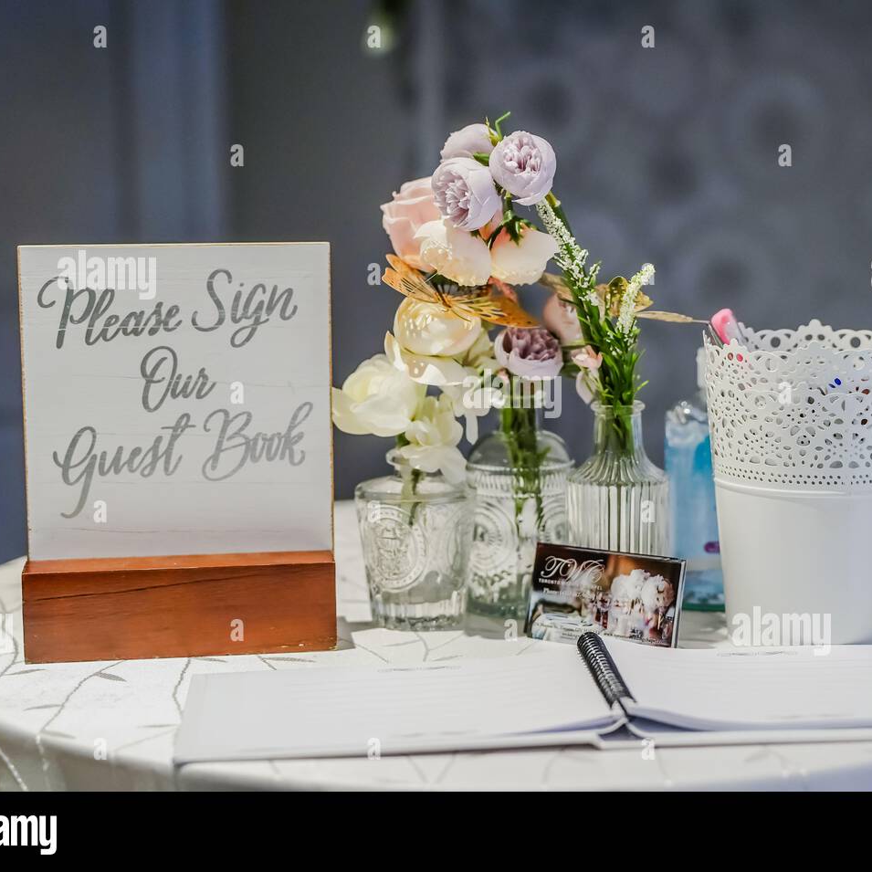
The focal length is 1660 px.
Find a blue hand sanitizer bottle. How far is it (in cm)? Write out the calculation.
Location: (693, 496)
Edges: (698, 351), (705, 609)
Apparent size = √((705 − 698)² + (609 − 351)²) = 258 px
Real size ≈ 15.7 cm
Depth = focal length × real size ÷ apparent size = 1660 × 15.7 ÷ 258 = 101.0 cm
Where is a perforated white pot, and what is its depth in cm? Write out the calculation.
Location: (815, 480)
Edges: (810, 642), (820, 323)
Apparent size = √((820 − 810)² + (642 − 323)²) = 319 px
Real size ≈ 17.0 cm
Depth = focal length × real size ÷ apparent size = 1660 × 17.0 ÷ 319 = 88.5 cm
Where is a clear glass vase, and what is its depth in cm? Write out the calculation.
Location: (511, 516)
Edges: (489, 635), (530, 409)
Apparent size = √((530 − 489)² + (635 − 409)²) = 230 px
Real size ≈ 13.3 cm
Depth = focal length × real size ÷ apparent size = 1660 × 13.3 ÷ 230 = 96.0 cm
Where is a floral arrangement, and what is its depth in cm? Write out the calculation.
Location: (478, 299)
Edges: (449, 478), (528, 135)
Apparent size = √((528 − 449)² + (478 − 135)²) = 352 px
Real size ≈ 19.6 cm
Depth = focal length × real size ÷ apparent size = 1660 × 19.6 ÷ 352 = 92.4 cm
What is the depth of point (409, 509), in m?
0.928
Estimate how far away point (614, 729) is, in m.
0.775
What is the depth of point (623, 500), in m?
0.922
